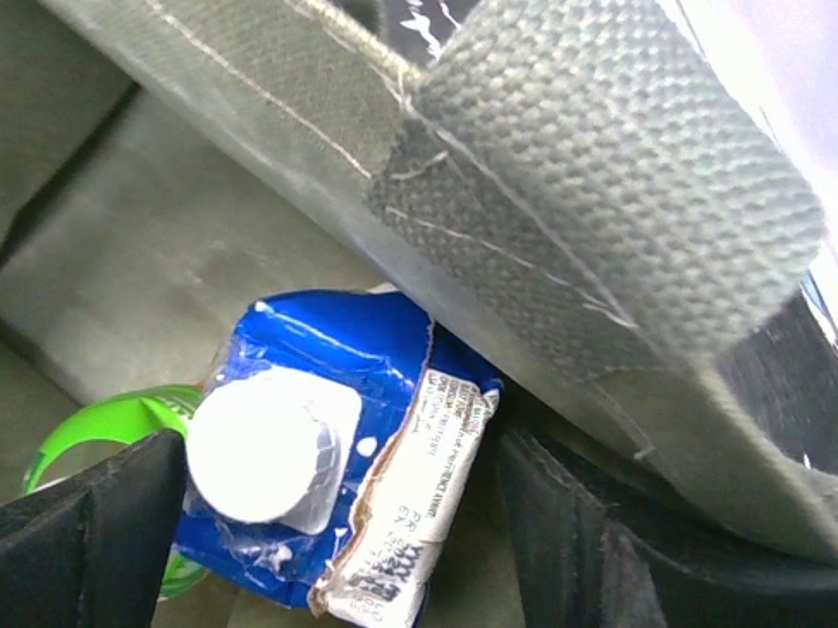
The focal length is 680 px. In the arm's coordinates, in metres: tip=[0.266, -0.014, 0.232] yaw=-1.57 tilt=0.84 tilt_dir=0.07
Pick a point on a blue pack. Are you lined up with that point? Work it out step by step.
Blue pack: at (381, 498)
Where the gripper would land if it went straight down: (344, 442)
Error right in the image ~ 0.008 m
Error up in the image ~ -0.010 m
Image right, in the arm's axes = (cos(yaw), sin(yaw)) = (cos(-1.57), sin(-1.57)) = (0.001, -1.000)
Image up, in the arm's axes = (-sin(yaw), cos(yaw)) = (1.000, 0.001)
Move = error right * image right + error up * image up = 0.008 * (0.001, -1.000) + (-0.010) * (1.000, 0.001) = (-0.010, -0.008) m
Target = tip + move = (0.266, -0.014) + (-0.010, -0.008) = (0.256, -0.022) m
Length of the move = sqrt((-0.010)**2 + (-0.008)**2) = 0.013 m
Lined up (within 0.02 m)? 0.013 < 0.02, so yes
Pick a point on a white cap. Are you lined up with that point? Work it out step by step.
White cap: at (271, 446)
Where the gripper would land if it went straight down: (344, 442)
Error right in the image ~ -0.013 m
Error up in the image ~ 0.001 m
Image right, in the arm's axes = (cos(yaw), sin(yaw)) = (cos(-1.57), sin(-1.57)) = (0.001, -1.000)
Image up, in the arm's axes = (-sin(yaw), cos(yaw)) = (1.000, 0.001)
Move = error right * image right + error up * image up = -0.013 * (0.001, -1.000) + 0.001 * (1.000, 0.001) = (0.001, 0.013) m
Target = tip + move = (0.266, -0.014) + (0.001, 0.013) = (0.267, -0.001) m
Length of the move = sqrt(0.001**2 + 0.013**2) = 0.013 m
Lined up (within 0.02 m)? 0.013 < 0.02, so yes
